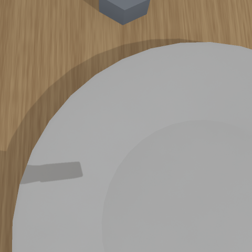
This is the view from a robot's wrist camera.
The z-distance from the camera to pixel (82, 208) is 203 mm.
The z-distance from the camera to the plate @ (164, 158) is 219 mm.
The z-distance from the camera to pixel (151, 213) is 210 mm.
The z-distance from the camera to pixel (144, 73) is 219 mm.
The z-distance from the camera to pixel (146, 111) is 221 mm.
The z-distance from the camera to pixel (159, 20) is 249 mm.
